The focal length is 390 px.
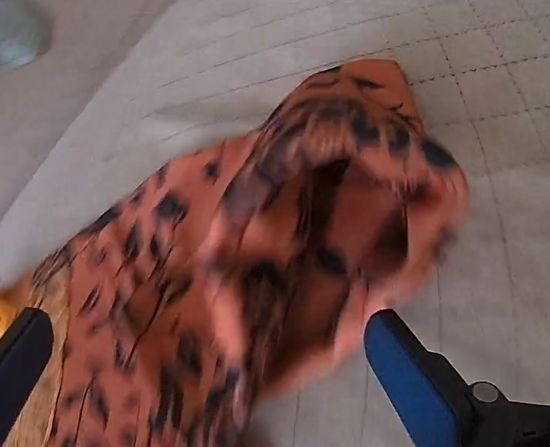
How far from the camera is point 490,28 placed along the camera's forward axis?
0.184m

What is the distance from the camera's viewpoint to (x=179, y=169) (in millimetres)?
257

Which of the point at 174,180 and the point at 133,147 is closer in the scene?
the point at 174,180

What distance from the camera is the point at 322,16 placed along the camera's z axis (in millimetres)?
266

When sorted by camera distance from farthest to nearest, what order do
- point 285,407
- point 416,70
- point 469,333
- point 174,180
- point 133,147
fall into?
point 133,147 → point 174,180 → point 416,70 → point 285,407 → point 469,333

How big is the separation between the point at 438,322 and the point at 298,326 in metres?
0.062

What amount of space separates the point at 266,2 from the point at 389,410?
1.084ft

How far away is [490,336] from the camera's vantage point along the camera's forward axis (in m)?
0.140

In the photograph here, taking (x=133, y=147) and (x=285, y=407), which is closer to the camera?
(x=285, y=407)

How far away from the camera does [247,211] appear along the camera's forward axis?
14.0 centimetres

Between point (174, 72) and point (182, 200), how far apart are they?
176mm

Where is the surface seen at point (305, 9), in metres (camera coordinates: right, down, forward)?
(0.031, -0.172, 0.279)

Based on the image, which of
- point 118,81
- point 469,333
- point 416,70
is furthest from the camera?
point 118,81

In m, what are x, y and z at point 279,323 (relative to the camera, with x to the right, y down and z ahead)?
(0.003, 0.041, 0.154)

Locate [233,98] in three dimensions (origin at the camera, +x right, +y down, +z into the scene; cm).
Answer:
(-3.0, -9.6, 28.4)

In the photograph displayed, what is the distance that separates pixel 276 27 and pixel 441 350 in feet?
0.867

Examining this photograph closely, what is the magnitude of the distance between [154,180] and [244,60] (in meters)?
0.123

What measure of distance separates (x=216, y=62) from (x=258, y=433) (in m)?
0.287

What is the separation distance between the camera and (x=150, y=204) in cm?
26.4

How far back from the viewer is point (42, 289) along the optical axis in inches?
12.50

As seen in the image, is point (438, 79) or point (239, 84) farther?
point (239, 84)

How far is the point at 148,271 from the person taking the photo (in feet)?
0.786

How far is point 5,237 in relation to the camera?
1.554ft
